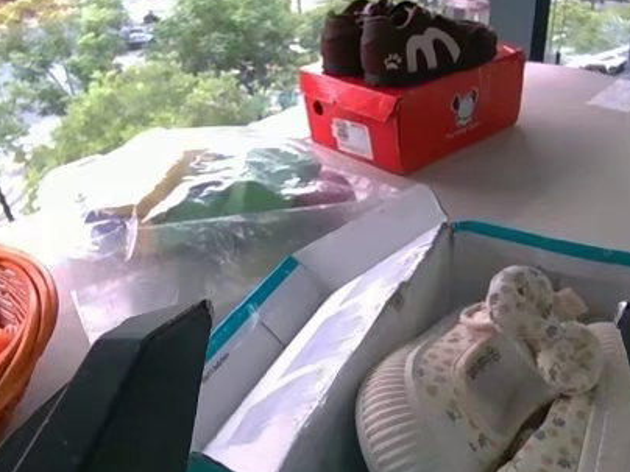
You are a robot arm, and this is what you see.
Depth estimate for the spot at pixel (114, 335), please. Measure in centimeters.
The depth is 8.1 centimeters.
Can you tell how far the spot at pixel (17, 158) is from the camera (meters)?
Its depth is about 0.981 meters.
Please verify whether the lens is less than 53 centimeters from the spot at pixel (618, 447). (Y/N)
Y.
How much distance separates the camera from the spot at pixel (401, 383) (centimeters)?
The depth is 26.8 centimeters.
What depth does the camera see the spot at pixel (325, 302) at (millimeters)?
About 377 millimeters from the camera.
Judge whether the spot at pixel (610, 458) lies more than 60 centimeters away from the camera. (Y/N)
N.
